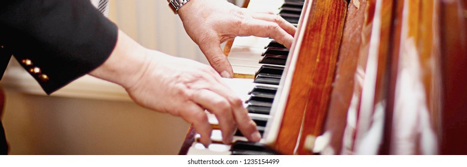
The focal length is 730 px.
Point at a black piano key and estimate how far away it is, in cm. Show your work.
Position in the image: (251, 148)
Edge pixels: (231, 147), (278, 153)
Span in pixels = sqrt((278 - 231)**2 + (153 - 147)**2) = 47 px
Real span ~ 7.2 cm
Distance from the camera = focal length * real span / span in pixels = 730 * 7.2 / 47 = 111.8 cm
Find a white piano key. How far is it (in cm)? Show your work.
Position in the image: (210, 150)
Edge pixels: (188, 150), (229, 149)
Span in pixels = sqrt((229 - 188)**2 + (150 - 149)**2) = 41 px
Real span ~ 6.3 cm
Distance from the camera = focal length * real span / span in pixels = 730 * 6.3 / 41 = 112.2 cm
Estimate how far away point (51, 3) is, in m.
1.09
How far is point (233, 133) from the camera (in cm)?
112.1
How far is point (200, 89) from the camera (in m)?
1.11
